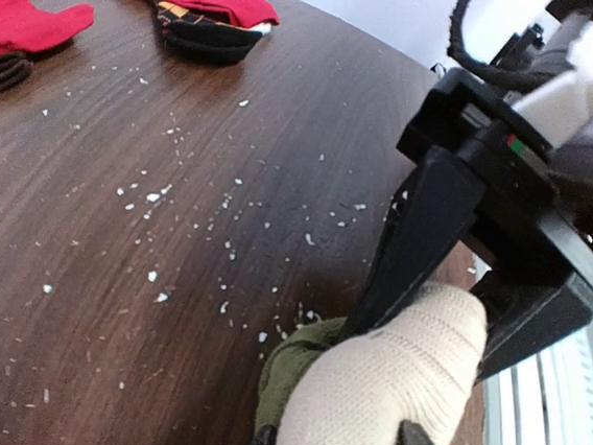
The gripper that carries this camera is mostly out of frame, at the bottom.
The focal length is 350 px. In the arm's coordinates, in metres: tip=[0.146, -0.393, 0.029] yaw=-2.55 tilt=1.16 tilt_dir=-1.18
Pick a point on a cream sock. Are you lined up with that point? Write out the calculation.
Cream sock: pixel (379, 387)
Spot straight below the gripper: (339, 440)
Offset right in the image ≈ 0.000 m
Offset up in the image ≈ 0.009 m
Image right, in the arm's axes = (cos(yaw), sin(yaw)) = (cos(-2.55), sin(-2.55)) = (-0.830, -0.558)
Image up, in the arm's axes = (-sin(yaw), cos(yaw)) = (0.558, -0.830)
Move = offset right × image right + offset up × image up = 0.000 × (-0.830, -0.558) + 0.009 × (0.558, -0.830) = (0.005, -0.007) m
Target = tip + move = (0.146, -0.393) + (0.005, -0.007) = (0.151, -0.400) m
Distance to move = √(0.005² + (-0.007)²) = 0.009 m
Lined up (within 0.02 m)? 0.009 < 0.02, so yes
